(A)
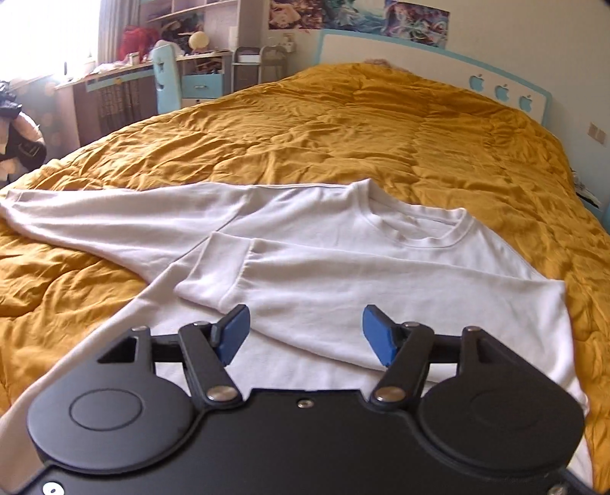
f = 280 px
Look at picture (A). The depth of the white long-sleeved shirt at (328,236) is 364 millimetres.
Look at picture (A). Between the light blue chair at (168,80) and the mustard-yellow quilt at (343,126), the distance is 824 millimetres.
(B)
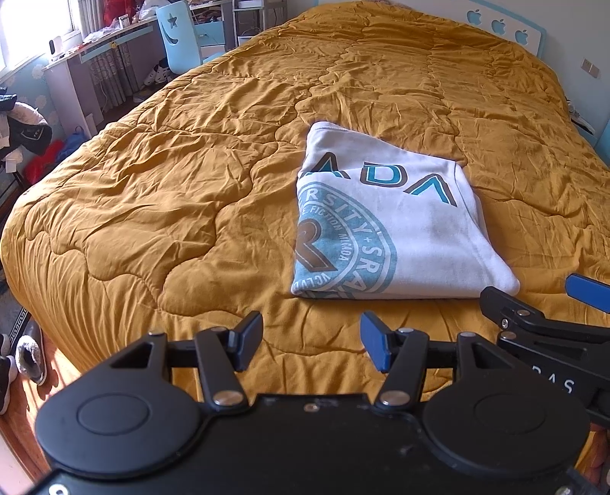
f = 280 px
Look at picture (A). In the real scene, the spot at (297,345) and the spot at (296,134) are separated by 617 millimetres, point to point.
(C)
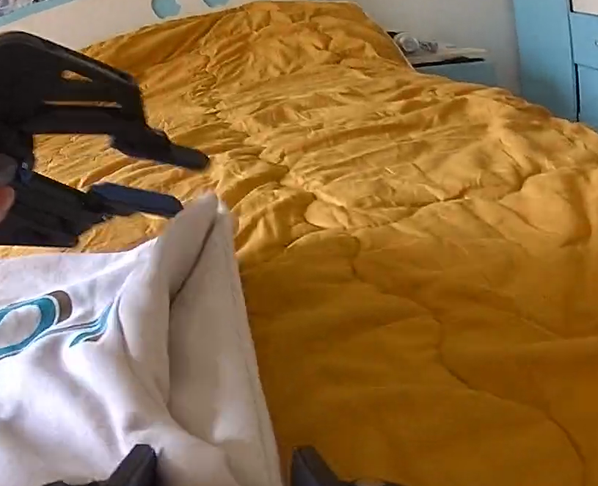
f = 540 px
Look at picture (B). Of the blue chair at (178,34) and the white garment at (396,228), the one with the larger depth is the blue chair.
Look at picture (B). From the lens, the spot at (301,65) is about 786 millimetres away.
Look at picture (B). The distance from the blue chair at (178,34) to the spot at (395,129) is 1107 millimetres.
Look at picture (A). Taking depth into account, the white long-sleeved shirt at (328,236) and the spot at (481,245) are 231 millimetres apart.
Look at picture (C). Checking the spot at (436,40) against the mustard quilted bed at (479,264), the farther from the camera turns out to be the spot at (436,40).
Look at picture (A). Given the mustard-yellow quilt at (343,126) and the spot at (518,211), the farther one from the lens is the mustard-yellow quilt at (343,126).
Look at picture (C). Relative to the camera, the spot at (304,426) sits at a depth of 214 millimetres.
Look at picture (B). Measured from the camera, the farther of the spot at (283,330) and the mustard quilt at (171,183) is the mustard quilt at (171,183).
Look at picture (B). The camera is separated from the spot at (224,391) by 61 millimetres.
